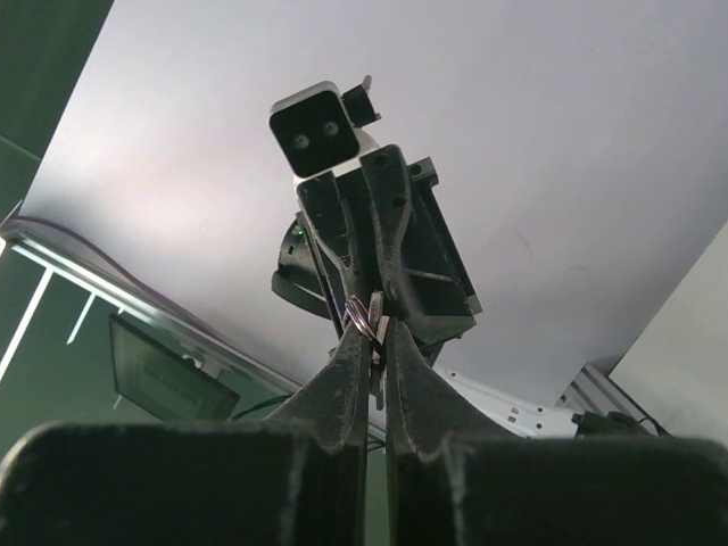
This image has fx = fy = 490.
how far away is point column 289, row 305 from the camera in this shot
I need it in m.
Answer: 0.817 m or so.
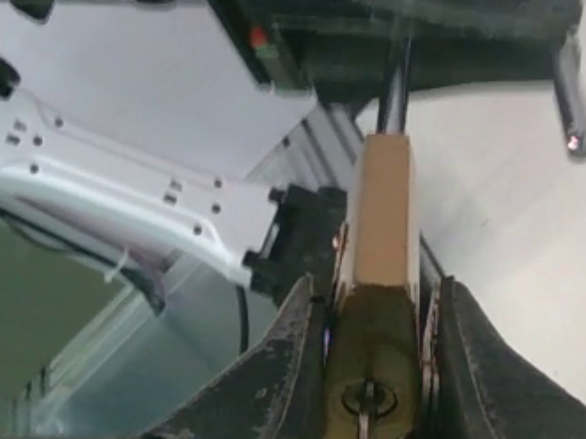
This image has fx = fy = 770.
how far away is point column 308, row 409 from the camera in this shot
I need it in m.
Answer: 0.099 m or so.
